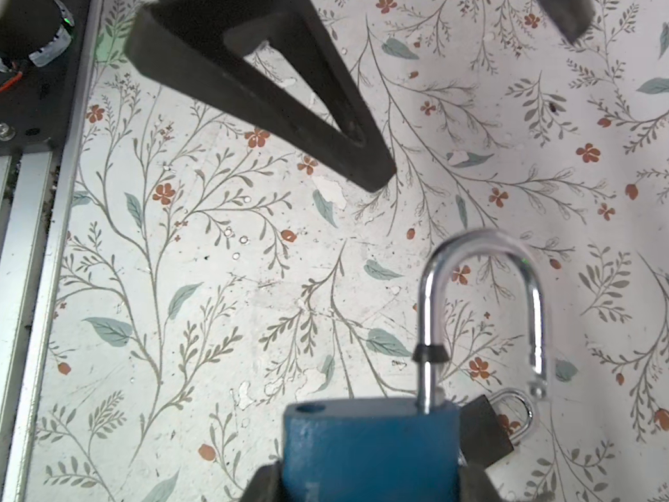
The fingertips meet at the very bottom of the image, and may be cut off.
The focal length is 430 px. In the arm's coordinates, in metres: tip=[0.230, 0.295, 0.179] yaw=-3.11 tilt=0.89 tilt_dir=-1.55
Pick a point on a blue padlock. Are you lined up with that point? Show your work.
Blue padlock: pixel (370, 458)
Spot straight below the gripper: (367, 490)
Offset right in the image ≈ 0.000 m
Offset up in the image ≈ 0.006 m
Image right, in the arm's axes = (cos(yaw), sin(yaw)) = (cos(-3.11), sin(-3.11)) = (-1.000, -0.032)
Image up, in the arm's axes = (-sin(yaw), cos(yaw)) = (0.032, -1.000)
Move = offset right × image right + offset up × image up = 0.000 × (-1.000, -0.032) + 0.006 × (0.032, -1.000) = (0.000, -0.006) m
Goal = tip + move = (0.230, 0.295) + (0.000, -0.006) = (0.230, 0.289) m
Length of the move = √(0.000² + (-0.006)²) = 0.006 m
Lined up (within 0.02 m)? 0.006 < 0.02, so yes
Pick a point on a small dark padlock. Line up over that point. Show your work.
Small dark padlock: pixel (485, 437)
Spot straight below the gripper: (367, 490)
Offset right in the image ≈ 0.067 m
Offset up in the image ≈ 0.013 m
Image right, in the arm's axes = (cos(yaw), sin(yaw)) = (cos(-3.11), sin(-3.11)) = (-1.000, -0.032)
Image up, in the arm's axes = (-sin(yaw), cos(yaw)) = (0.032, -1.000)
Move = offset right × image right + offset up × image up = 0.067 × (-1.000, -0.032) + 0.013 × (0.032, -1.000) = (-0.067, -0.015) m
Goal = tip + move = (0.230, 0.295) + (-0.067, -0.015) = (0.163, 0.280) m
Length of the move = √((-0.067)² + (-0.015)²) = 0.069 m
Lined up before the move (within 0.02 m)? 0.069 ≥ 0.02, so no
